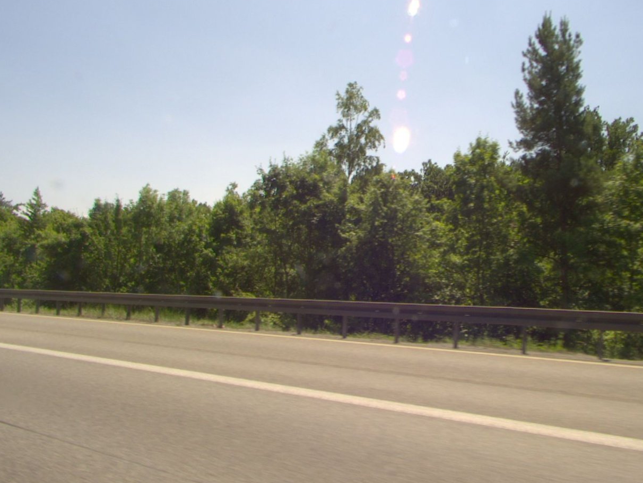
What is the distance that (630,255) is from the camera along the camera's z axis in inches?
622

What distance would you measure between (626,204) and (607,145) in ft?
83.0

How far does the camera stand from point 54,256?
90.3ft

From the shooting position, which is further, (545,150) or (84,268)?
(84,268)

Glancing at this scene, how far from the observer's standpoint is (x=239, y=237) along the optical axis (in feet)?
94.4

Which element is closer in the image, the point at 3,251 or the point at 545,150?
the point at 545,150

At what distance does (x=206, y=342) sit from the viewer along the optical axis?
413 inches

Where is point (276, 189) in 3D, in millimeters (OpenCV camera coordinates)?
(-1857, -2117, 22515)

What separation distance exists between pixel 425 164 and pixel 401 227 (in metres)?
34.9

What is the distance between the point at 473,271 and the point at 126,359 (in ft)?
40.7

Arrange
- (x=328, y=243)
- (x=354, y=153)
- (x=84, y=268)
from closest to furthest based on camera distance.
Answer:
(x=328, y=243) < (x=354, y=153) < (x=84, y=268)

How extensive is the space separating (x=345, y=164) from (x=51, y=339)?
18255 millimetres

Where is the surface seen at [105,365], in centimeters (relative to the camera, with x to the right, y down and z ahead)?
(-319, 179, 811)

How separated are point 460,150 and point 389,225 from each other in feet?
12.3

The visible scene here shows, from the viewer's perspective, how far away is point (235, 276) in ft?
81.6

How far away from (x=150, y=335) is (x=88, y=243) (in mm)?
17968

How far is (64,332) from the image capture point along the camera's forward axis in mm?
12459

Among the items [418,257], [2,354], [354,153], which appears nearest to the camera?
[2,354]

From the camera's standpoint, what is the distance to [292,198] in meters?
21.2

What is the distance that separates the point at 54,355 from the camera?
924 cm

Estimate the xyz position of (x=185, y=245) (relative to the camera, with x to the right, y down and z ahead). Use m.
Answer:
(-6.89, 0.23, 27.81)

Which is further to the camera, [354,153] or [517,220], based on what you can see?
[354,153]

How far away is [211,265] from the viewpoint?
98.5 feet
